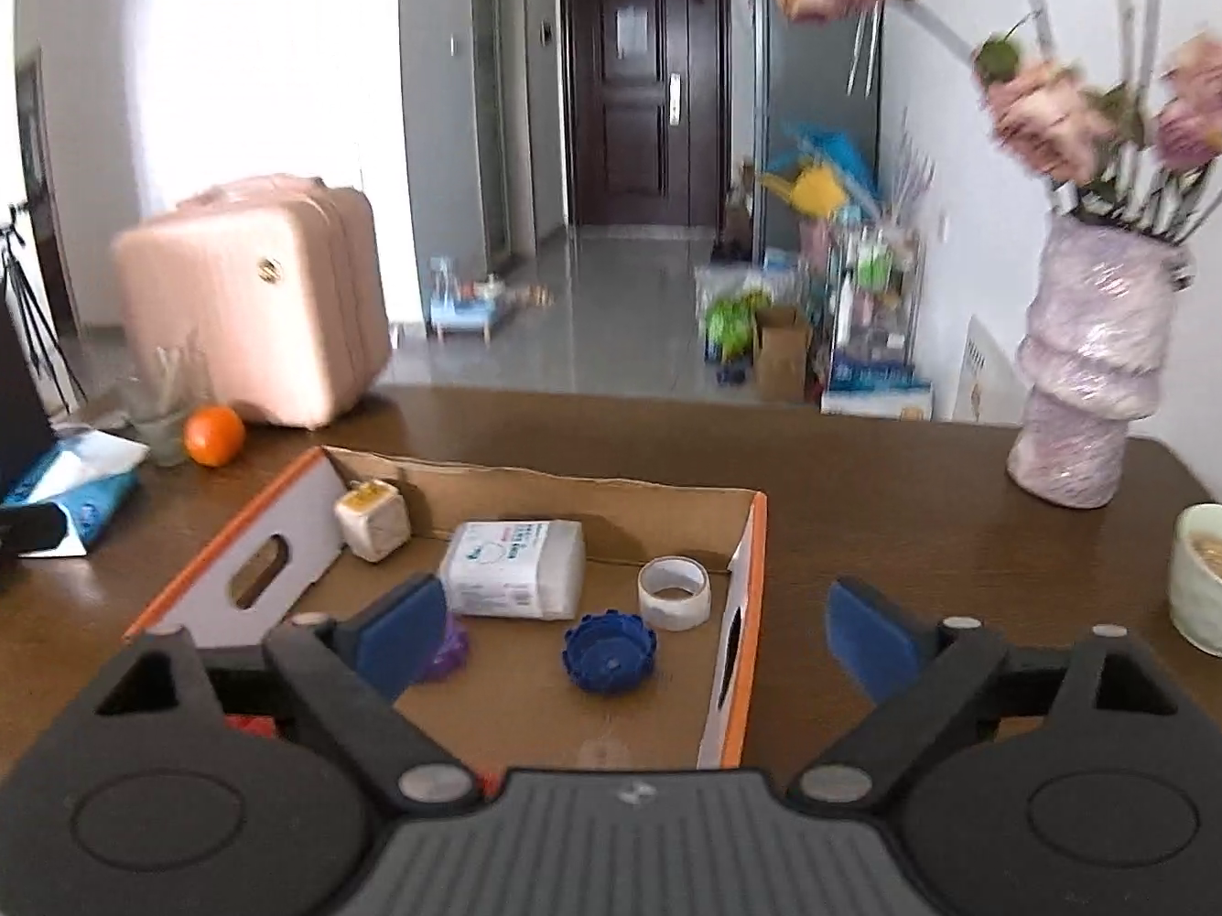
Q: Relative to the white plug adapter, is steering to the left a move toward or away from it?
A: Toward
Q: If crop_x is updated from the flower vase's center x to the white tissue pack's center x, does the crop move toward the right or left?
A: Left
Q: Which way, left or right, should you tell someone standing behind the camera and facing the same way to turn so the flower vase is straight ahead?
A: Right
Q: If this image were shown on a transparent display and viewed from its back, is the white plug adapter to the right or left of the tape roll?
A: Right
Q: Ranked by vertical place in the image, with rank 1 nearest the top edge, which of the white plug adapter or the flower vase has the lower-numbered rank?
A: The flower vase
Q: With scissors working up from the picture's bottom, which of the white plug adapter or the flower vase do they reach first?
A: The white plug adapter
